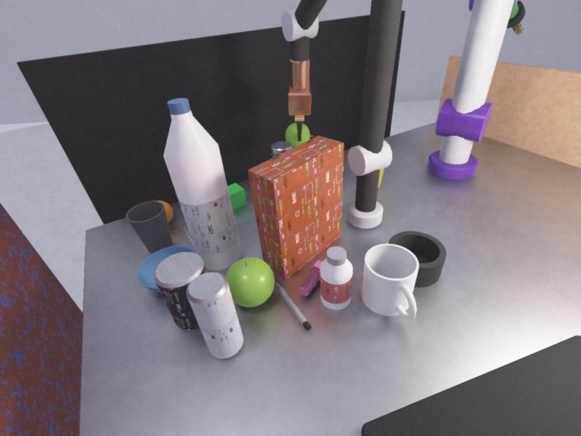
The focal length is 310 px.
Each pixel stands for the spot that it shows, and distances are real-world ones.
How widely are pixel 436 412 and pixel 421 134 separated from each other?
2.969ft

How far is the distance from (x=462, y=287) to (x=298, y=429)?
1.157ft

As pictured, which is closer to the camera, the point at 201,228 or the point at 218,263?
the point at 201,228

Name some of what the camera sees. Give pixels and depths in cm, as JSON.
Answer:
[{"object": "cup", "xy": [152, 227], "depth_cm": 61.5}, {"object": "bottle", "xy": [335, 279], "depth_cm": 47.2}, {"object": "pencil", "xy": [293, 307], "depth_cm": 51.3}]

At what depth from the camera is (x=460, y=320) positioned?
0.482 metres

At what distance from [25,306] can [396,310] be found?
2.271 feet

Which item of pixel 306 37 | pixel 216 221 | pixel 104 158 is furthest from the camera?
pixel 104 158

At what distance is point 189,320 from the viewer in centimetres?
48.4

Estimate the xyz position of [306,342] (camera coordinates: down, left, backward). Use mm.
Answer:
(189, -25, -471)

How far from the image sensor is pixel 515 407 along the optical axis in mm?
371

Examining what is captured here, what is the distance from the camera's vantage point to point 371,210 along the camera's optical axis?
66.7cm

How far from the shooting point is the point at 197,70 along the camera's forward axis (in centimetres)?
92.3

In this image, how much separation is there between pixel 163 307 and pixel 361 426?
366 mm

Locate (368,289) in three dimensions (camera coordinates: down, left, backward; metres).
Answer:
(0.113, -0.124, -0.492)

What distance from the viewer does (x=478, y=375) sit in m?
0.415

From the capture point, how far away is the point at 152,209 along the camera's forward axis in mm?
664

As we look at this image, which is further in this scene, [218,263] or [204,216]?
[218,263]

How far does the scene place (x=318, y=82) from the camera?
112.7 cm
